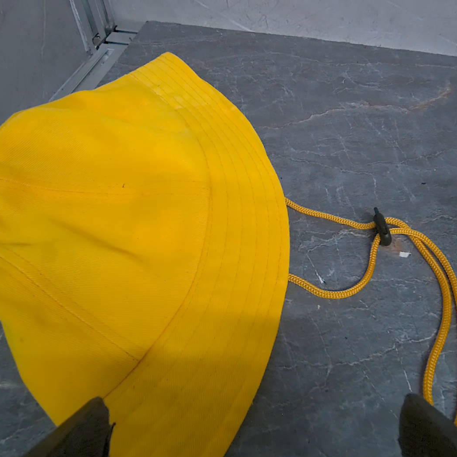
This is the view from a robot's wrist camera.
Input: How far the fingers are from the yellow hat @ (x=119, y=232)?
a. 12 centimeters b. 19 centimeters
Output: a
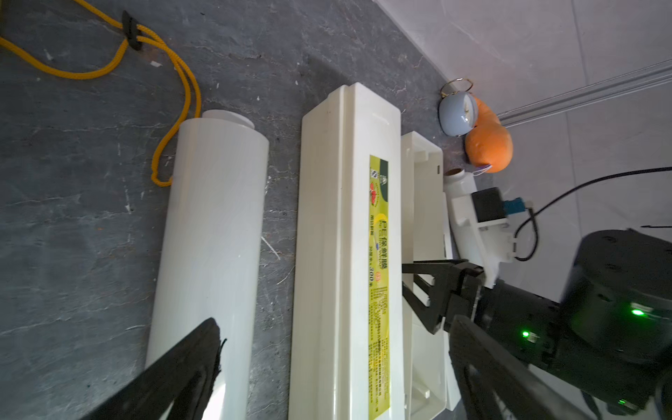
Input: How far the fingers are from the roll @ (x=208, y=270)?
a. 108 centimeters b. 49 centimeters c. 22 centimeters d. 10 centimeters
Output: d
